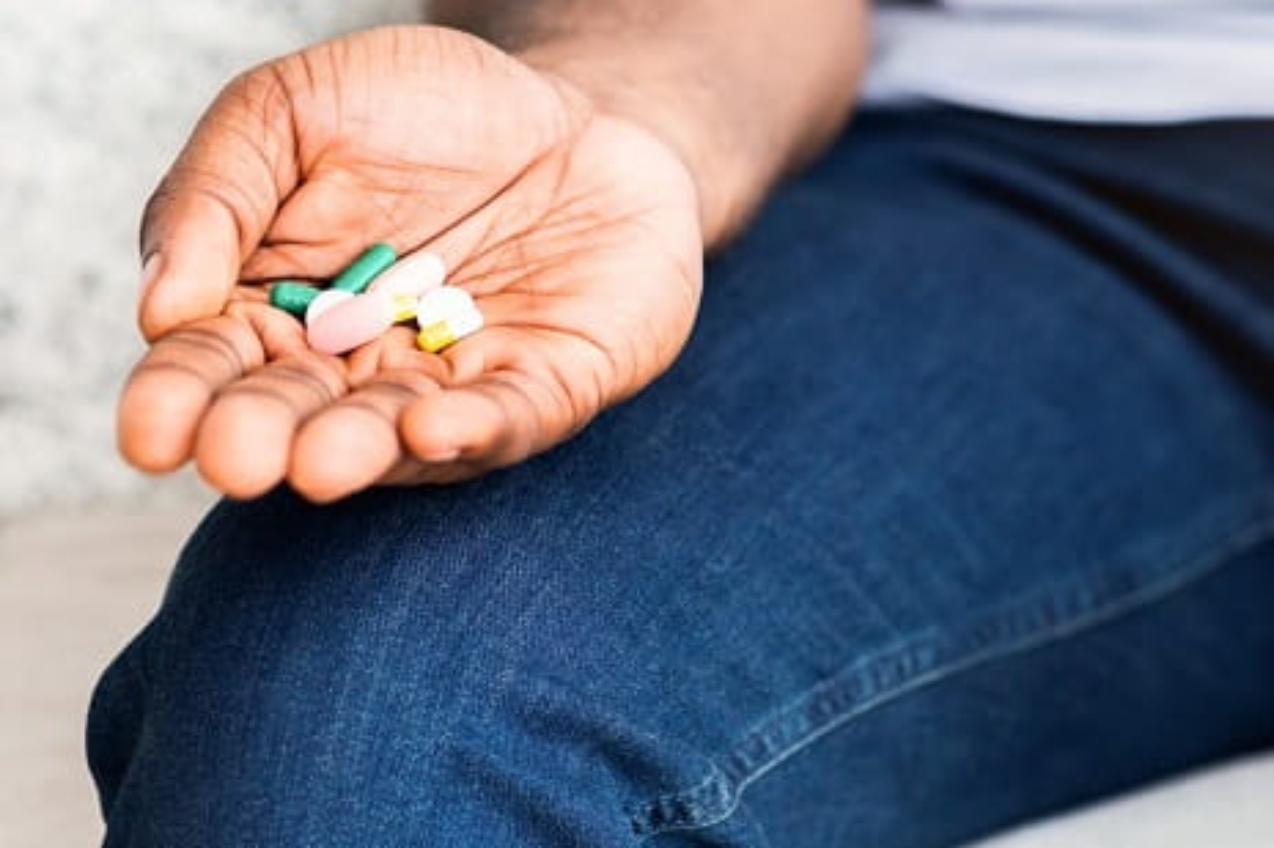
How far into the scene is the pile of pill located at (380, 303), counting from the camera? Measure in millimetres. 833 millimetres, roughly.
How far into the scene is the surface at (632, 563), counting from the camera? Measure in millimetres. 881 millimetres, roughly.
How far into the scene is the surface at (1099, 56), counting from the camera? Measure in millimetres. 1065 millimetres, roughly.
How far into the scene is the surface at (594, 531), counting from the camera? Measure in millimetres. 880 millimetres, roughly.
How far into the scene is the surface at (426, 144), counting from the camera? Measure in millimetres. 866 millimetres, roughly.
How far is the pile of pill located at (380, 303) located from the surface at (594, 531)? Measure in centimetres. About 7.9 centimetres, straight-line.
